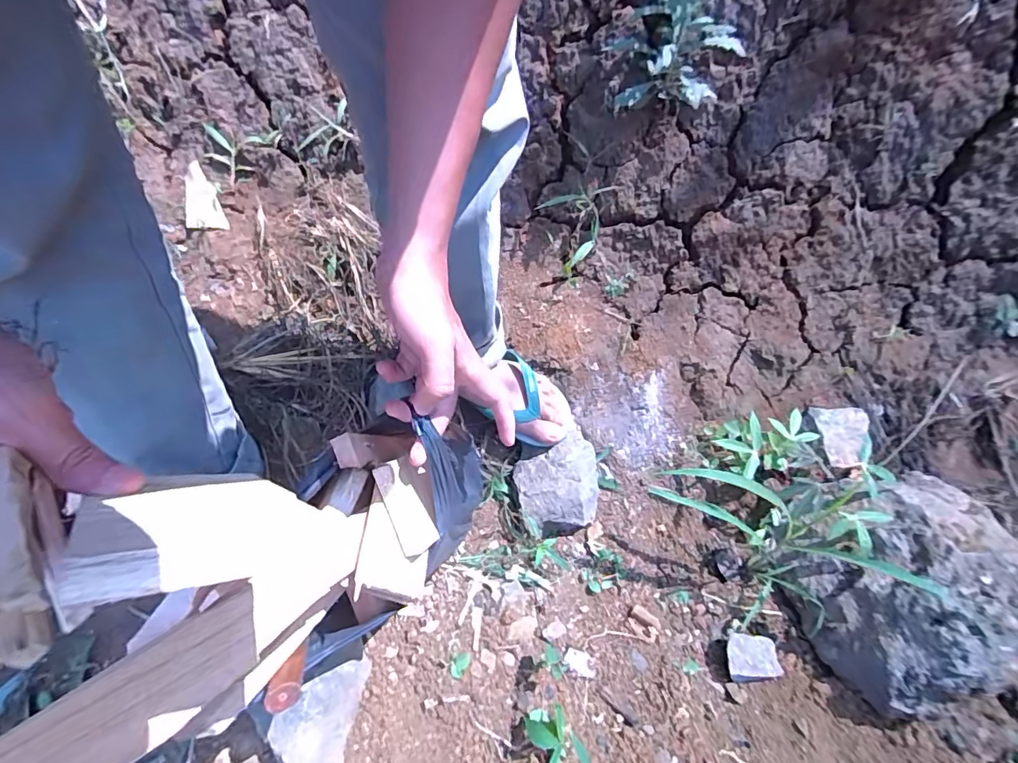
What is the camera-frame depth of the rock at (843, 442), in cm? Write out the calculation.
Edges: (809, 417), (868, 417)
Actual span parallel to the image plane ~ 9.4 cm
Span in pixels = 868 - 809 = 59 px
Focal length ~ 500 px
Depth = focal length * actual span / span in pixels = 500 * 9.4 / 59 = 79.7 cm
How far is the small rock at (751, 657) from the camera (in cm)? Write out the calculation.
Edges: (727, 667), (782, 667)
Actual span parallel to the image plane ~ 6.7 cm
Span in pixels = 782 - 727 = 55 px
Depth = focal length * actual span / span in pixels = 500 * 6.7 / 55 = 60.9 cm
